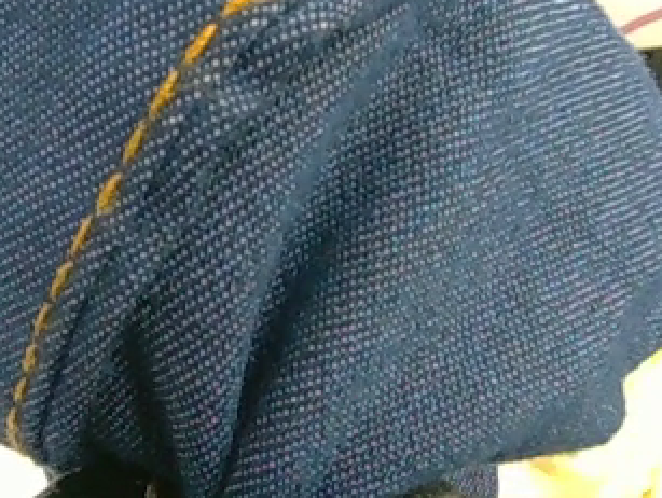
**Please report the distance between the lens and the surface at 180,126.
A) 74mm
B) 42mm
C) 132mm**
A

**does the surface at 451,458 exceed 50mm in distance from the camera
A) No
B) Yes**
B

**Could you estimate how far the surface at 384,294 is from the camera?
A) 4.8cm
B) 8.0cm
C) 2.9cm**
B

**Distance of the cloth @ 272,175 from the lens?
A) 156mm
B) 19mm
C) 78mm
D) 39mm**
C

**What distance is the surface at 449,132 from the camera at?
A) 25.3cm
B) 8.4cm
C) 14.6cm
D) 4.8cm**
B

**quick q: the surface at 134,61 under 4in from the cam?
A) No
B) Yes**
B

